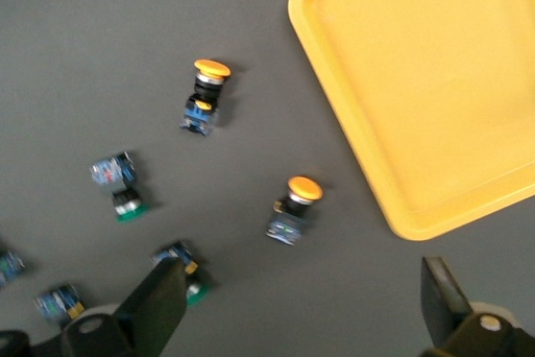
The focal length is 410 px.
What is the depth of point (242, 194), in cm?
50.5
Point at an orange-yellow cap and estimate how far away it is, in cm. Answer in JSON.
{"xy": [301, 185], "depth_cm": 48.2}
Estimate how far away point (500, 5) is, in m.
0.440
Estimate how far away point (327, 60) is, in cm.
43.4
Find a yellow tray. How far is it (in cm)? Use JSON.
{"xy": [438, 32], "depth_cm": 44.8}
